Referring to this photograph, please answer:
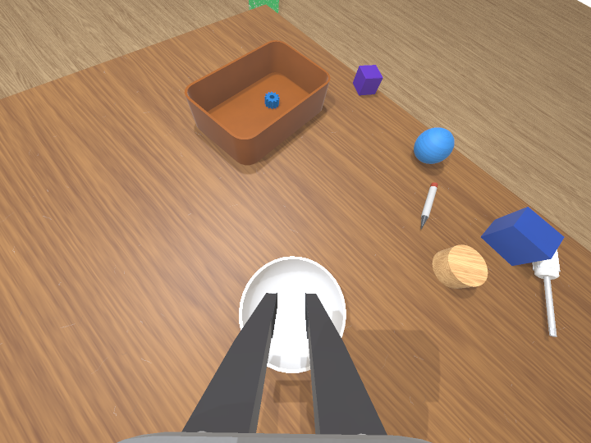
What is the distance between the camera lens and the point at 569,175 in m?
1.41

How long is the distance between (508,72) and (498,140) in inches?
33.16

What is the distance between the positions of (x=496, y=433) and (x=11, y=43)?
244.9cm

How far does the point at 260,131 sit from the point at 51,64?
1.79 meters

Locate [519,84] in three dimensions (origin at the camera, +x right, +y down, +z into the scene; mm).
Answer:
(1788, -1095, 1740)

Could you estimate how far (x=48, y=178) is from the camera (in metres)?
0.29

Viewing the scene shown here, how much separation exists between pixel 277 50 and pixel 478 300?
503 mm

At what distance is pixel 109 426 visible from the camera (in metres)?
0.21

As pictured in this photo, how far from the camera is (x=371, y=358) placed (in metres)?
0.26

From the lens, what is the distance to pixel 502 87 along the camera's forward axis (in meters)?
1.69

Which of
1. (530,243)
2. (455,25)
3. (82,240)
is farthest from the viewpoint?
(455,25)

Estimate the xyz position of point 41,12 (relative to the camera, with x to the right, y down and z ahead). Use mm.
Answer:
(-1593, -1310, 1370)

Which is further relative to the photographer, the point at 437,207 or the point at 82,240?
the point at 437,207

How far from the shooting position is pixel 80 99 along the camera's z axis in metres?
0.34

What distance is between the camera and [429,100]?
152.3 cm

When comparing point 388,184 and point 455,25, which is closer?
point 388,184

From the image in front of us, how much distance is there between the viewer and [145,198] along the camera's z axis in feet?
0.97
